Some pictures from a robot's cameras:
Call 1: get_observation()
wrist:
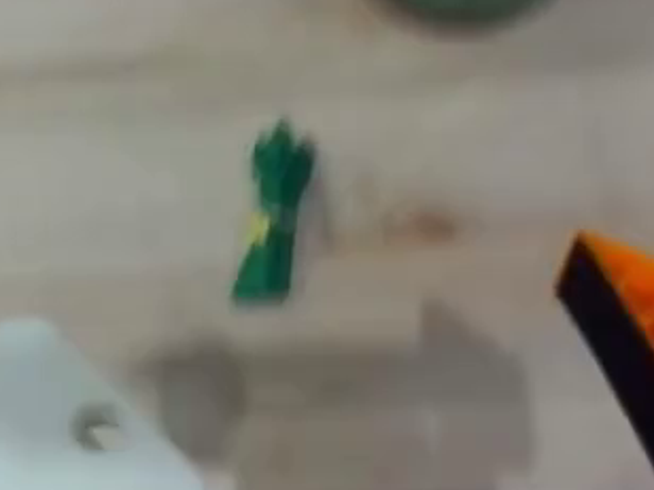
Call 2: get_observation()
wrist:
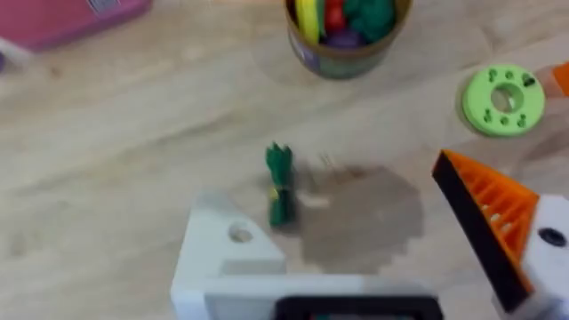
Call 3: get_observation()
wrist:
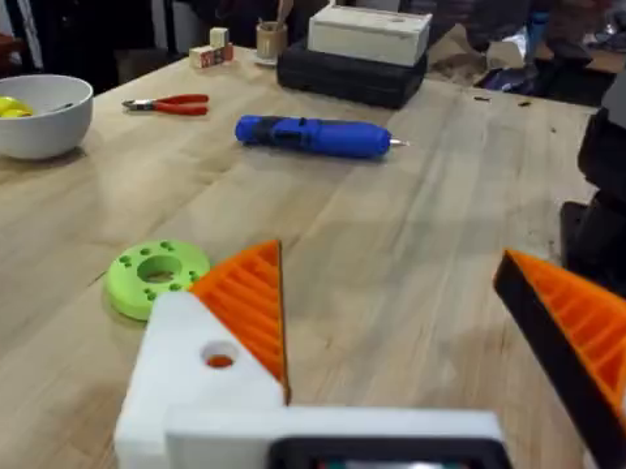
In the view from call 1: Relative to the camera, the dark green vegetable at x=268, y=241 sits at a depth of 417 millimeters.
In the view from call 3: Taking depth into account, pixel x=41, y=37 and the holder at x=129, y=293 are 2756 millimeters apart.
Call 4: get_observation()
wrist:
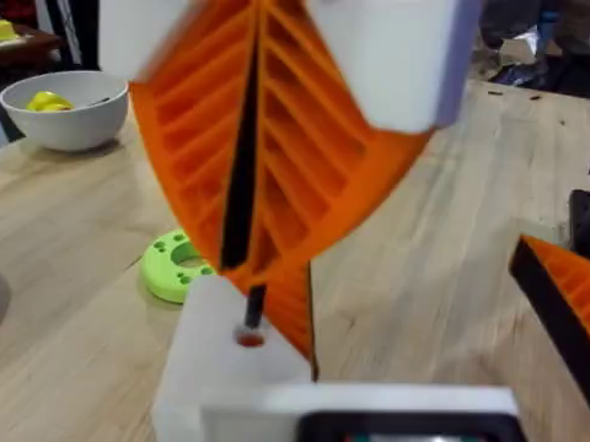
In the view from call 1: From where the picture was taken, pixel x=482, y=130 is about 465 millimeters away.
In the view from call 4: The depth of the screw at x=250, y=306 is 130 millimeters.
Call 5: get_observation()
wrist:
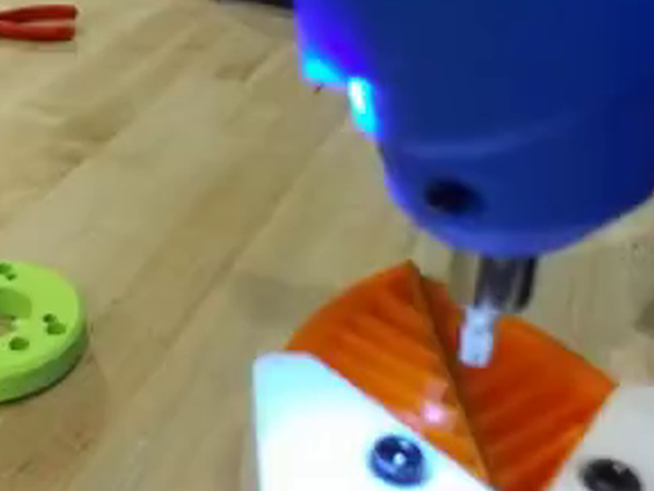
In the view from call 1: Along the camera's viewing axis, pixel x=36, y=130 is 455 millimeters out.
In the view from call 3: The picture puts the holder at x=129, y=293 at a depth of 372 millimeters.
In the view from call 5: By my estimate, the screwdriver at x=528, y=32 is 82 millimeters from the camera.
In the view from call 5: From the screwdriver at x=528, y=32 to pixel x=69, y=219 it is 448 millimeters.
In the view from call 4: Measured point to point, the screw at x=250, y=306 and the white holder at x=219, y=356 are 17 millimeters apart.
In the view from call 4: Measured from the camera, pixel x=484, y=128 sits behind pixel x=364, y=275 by 284 millimeters.
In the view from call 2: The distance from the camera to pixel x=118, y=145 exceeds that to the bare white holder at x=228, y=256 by 378 millimeters.
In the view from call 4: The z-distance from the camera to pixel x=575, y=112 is 777 millimeters.
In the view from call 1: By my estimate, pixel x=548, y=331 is 432 millimeters from the camera.
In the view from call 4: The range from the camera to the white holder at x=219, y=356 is 121 millimeters.
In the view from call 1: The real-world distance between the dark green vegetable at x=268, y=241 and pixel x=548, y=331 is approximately 155 millimeters.
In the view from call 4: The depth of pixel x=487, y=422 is 96 millimeters.
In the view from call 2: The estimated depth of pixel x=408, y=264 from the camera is 403 millimeters.
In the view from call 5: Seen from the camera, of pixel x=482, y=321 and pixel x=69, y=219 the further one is pixel x=69, y=219.
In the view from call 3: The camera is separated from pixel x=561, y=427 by 336 millimeters.
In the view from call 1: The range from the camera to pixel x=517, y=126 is 466 millimeters.
